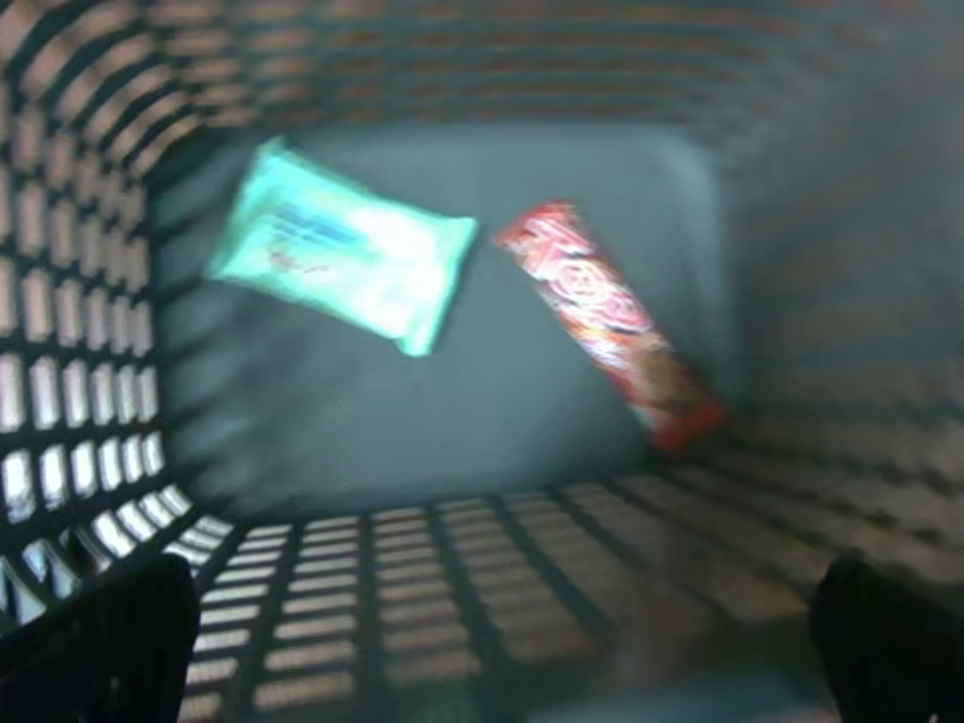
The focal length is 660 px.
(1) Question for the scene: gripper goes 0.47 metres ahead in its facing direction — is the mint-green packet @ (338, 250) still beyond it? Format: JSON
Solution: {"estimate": false}
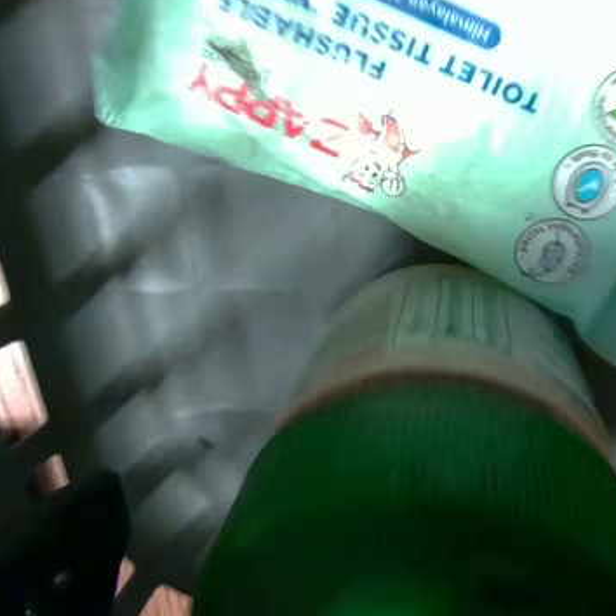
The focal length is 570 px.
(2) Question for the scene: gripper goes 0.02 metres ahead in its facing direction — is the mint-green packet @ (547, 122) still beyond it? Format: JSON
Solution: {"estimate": true}
